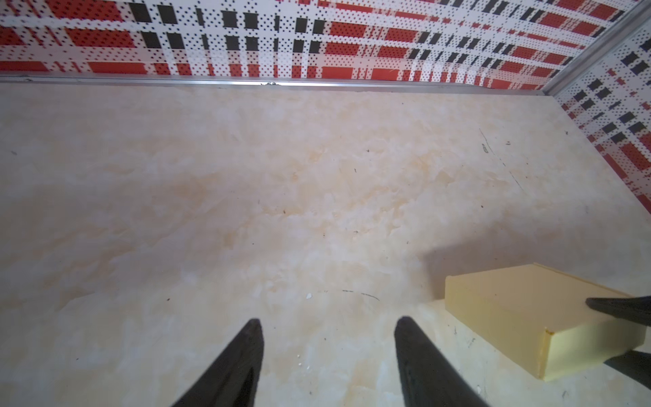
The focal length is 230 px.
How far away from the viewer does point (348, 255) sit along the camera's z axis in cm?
29.7

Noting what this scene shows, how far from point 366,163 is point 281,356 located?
10.58 inches

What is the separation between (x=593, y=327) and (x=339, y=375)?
0.752ft

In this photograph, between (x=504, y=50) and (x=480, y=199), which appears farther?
(x=504, y=50)

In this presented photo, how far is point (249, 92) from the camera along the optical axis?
0.375 meters

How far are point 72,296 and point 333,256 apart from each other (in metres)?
0.258

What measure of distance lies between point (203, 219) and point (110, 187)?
108mm

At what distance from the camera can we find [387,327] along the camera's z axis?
10.69 inches

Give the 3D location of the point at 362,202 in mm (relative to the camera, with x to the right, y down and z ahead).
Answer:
(47, 2, 338)

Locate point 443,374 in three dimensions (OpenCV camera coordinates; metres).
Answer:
(0.032, 0.046, 0.065)

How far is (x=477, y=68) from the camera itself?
22.65 inches

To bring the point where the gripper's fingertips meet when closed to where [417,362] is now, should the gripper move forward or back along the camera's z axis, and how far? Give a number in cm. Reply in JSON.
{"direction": "back", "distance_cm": 2.0}

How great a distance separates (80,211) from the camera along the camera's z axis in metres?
0.245

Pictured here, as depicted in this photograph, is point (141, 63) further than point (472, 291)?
Yes

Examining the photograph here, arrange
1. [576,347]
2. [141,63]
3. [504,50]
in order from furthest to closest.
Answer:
[504,50]
[141,63]
[576,347]

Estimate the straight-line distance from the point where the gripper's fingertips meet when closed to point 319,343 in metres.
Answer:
0.180

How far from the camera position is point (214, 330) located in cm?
23.0

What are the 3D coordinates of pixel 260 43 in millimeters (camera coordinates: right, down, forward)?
(-116, -247, 384)

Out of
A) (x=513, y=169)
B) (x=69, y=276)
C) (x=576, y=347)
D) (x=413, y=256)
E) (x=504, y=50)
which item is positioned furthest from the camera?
(x=504, y=50)

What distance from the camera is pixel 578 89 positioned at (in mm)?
639

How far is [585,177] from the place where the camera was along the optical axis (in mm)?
511

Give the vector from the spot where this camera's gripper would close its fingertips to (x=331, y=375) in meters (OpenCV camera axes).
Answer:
(0.002, 0.118, 0.144)

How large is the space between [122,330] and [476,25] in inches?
28.28

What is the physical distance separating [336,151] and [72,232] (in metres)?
0.323

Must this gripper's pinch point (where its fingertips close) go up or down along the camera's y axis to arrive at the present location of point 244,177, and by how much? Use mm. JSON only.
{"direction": "up", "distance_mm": 80}

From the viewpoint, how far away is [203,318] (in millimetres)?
232

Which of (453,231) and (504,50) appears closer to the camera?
(453,231)
